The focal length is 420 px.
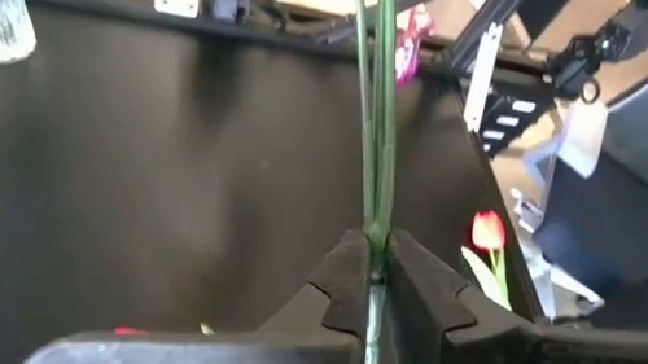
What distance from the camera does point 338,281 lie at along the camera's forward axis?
75 millimetres

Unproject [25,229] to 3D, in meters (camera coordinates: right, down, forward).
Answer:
(-0.252, 0.040, 0.360)

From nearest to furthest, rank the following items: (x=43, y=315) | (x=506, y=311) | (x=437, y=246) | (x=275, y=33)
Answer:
(x=506, y=311) → (x=43, y=315) → (x=437, y=246) → (x=275, y=33)

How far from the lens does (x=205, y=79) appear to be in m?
0.51

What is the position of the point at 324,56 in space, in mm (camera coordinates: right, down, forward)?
(1, -179, 596)

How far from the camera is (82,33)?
0.48 m

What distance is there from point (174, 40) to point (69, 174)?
0.21 m

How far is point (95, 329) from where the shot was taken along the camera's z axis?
0.34 meters

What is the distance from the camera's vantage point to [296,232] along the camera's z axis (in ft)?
1.45

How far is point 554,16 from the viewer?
247.0cm

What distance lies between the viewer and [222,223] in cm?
42.1

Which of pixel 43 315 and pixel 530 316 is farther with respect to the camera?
pixel 530 316

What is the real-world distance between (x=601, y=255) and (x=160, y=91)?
40.87 inches

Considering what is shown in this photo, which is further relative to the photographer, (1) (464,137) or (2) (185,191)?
(1) (464,137)

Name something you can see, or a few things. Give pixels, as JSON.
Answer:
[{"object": "stem", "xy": [386, 99]}]

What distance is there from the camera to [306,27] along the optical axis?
581 mm

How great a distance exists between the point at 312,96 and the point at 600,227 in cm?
82.8

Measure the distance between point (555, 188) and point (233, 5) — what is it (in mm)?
855
